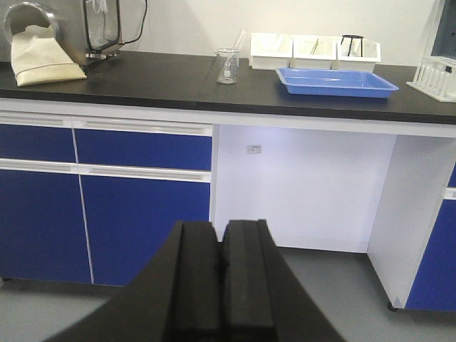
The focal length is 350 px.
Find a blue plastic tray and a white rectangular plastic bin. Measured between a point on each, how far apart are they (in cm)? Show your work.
Blue plastic tray: pixel (326, 87), depth ≈ 97.2 cm
White rectangular plastic bin: pixel (269, 44), depth ≈ 147.7 cm
Offset in the image plane ≈ 29.1 cm
Depth offset = 147.7 - 97.2 = 50.5 cm
Distance = √(offset in the image plane² + depth offset²) = √(29.1² + 50.5²) = 58.3 cm
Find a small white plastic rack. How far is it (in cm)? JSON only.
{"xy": [434, 80], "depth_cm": 105.0}
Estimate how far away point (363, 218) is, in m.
1.436
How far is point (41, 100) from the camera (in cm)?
93.2
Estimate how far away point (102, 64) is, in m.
1.290
